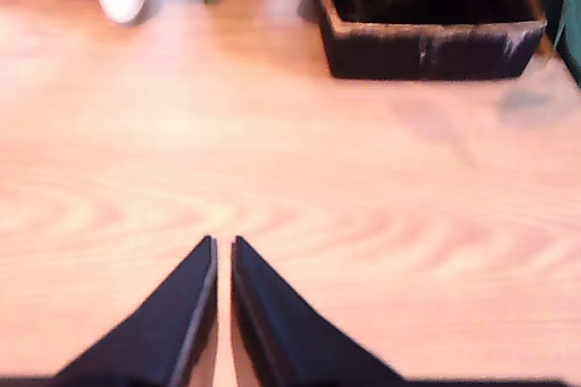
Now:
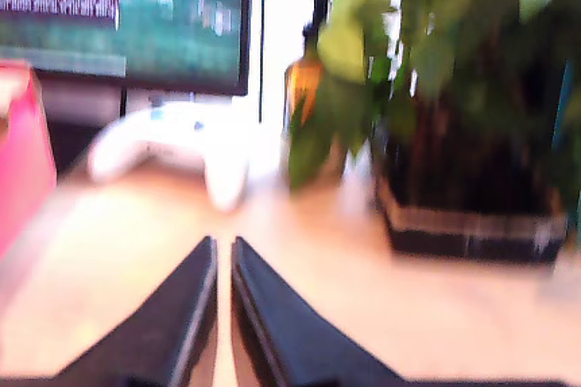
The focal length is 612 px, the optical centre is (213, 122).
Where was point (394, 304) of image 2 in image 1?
[333, 133]
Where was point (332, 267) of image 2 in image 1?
[258, 90]
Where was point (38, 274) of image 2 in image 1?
out of view
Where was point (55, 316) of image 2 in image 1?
out of view
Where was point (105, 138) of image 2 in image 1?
out of view
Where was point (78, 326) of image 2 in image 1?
out of view
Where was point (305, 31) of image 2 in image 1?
out of view
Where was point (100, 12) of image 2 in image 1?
out of view
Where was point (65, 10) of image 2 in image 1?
out of view
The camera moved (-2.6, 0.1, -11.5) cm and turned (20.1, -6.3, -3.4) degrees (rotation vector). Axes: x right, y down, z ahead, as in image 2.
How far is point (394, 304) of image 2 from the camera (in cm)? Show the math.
In image 1: (333, 133)
Lens distortion: small
Corrected for the turn = (333, 133) rotated by (-20.1, 6.3, 3.4) degrees = (410, 373)
Shift in y = 373 − 304 = 69 px
Pixels from centre = 373 − 122 = 251 px
Depth = (focal length × move down − pixels from centre × move ahead) / shift = (612 × 0.1 − 251 × (-11.5)) / 69 = (61.2 − (-2886.5)) / 69 = 2947.7 / 69 = 42.7 cm
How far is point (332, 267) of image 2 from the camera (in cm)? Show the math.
In image 1: (258, 90)
Lens distortion: small
Corrected for the turn = (258, 90) rotated by (-20.1, 6.3, 3.4) degrees = (326, 317)
Shift in y = 317 − 267 = 50 px
Pixels from centre = 317 − 122 = 195 px
Depth = (focal length × move down − pixels from centre × move ahead) / shift = (612 × 0.1 − 195 × (-11.5)) / 50 = (61.2 − (-2242.5)) / 50 = 2303.7 / 50 = 46.1 cm
